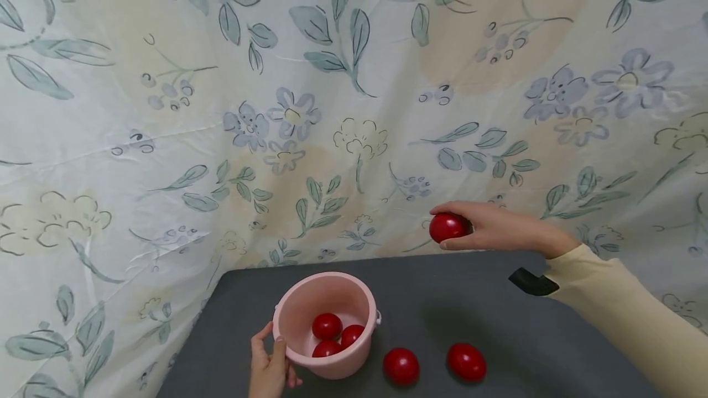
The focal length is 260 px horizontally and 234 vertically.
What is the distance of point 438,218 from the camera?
43.7 cm

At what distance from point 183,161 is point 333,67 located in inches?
13.32

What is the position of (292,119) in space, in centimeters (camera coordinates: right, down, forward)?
(-10.9, -16.2, 47.2)

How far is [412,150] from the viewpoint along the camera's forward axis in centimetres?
55.9

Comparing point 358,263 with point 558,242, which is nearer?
point 558,242

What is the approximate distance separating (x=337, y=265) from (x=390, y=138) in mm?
460

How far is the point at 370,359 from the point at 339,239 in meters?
0.317

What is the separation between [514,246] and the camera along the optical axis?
0.331 m

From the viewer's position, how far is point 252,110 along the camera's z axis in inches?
19.52

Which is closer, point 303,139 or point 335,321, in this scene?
point 303,139

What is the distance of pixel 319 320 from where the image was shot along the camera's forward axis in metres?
0.588

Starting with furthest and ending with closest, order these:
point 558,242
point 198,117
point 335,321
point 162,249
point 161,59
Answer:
point 335,321 > point 162,249 > point 198,117 > point 161,59 > point 558,242

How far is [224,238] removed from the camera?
27.54 inches

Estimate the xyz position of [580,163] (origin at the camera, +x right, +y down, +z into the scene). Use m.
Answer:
(0.491, -0.085, 0.558)

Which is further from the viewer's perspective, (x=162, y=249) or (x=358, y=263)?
(x=358, y=263)

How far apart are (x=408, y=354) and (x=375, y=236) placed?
312 mm

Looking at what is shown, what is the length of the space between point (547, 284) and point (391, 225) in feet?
1.306

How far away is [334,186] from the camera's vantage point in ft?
1.943

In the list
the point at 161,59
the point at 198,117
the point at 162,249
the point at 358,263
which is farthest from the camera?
the point at 358,263

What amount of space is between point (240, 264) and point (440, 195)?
618 mm

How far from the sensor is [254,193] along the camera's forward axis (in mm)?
596

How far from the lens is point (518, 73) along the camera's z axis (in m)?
0.455

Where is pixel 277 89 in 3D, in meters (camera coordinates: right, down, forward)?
(-0.132, -0.214, 0.454)
